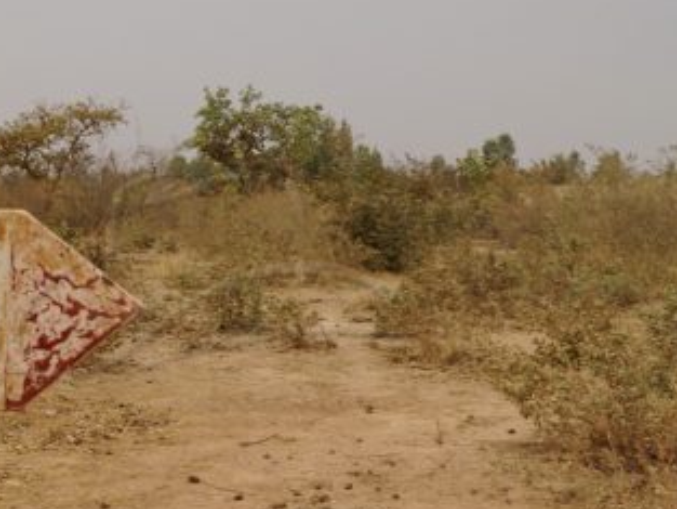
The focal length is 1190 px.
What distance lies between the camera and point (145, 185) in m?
16.2

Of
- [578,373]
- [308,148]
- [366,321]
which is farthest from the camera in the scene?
[308,148]

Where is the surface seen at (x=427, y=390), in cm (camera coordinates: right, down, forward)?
(55, 86, 760)

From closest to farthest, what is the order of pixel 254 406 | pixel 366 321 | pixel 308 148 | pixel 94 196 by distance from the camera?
pixel 254 406, pixel 366 321, pixel 94 196, pixel 308 148

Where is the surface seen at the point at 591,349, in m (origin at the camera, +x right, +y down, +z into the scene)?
(1.24, 0.47, 6.05)

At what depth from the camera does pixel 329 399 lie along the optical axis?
7.38 metres

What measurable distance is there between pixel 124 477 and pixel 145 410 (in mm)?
1452

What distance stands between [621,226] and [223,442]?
9.37m

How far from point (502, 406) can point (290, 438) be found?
1.41 meters

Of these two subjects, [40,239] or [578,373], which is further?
[578,373]

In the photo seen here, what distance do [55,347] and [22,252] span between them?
0.25 metres

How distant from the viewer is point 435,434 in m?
6.43

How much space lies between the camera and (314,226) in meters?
14.6

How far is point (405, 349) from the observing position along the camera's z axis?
876cm

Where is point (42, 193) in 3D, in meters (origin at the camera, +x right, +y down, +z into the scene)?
(-4.08, -0.84, 16.16)

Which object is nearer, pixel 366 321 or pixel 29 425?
pixel 29 425

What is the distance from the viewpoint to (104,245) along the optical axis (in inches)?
471

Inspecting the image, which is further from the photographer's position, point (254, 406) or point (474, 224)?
point (474, 224)

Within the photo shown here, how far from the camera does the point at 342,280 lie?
13.5m

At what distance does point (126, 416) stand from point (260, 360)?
5.87 feet

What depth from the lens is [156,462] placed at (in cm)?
593

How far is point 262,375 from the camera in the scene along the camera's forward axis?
8014 mm

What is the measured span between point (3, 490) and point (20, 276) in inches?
111
